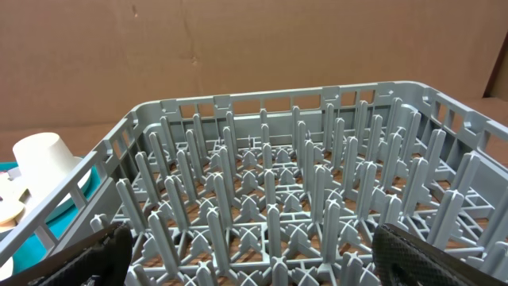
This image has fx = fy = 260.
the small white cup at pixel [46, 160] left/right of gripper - left
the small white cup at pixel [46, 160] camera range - 38 cm
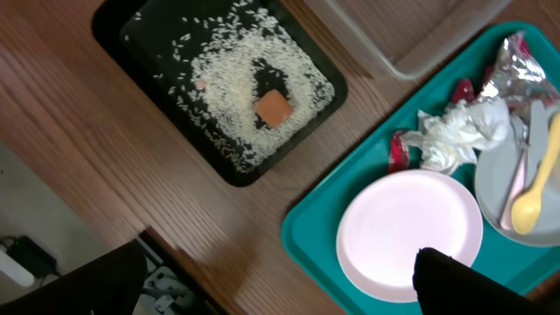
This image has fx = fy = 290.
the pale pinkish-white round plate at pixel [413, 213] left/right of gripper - right
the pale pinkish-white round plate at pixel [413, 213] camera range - 38 cm
